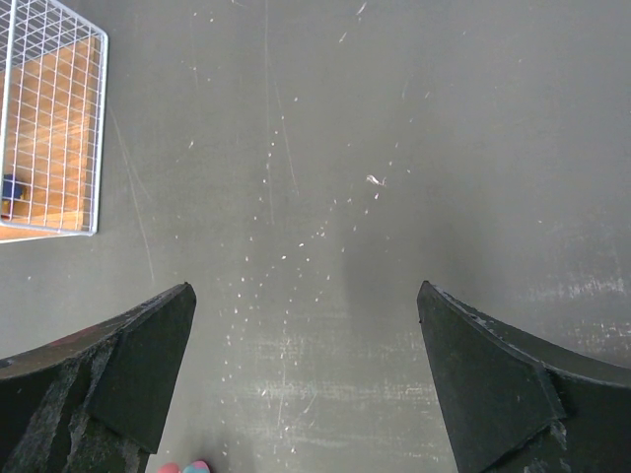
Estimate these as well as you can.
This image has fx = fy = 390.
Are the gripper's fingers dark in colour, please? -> Yes, they are.
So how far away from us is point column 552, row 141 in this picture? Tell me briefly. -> It's about 20.9cm away.
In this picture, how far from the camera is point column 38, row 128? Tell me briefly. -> Its depth is about 38.9cm.
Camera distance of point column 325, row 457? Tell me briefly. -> The camera is 24.5cm from point column 325, row 457.
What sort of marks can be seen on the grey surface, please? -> Scratches and pale specks
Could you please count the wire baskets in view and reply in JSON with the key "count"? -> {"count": 1}
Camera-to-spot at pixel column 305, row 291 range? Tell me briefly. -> About 26.2cm.
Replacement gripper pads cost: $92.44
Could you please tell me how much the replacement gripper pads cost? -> $92.44
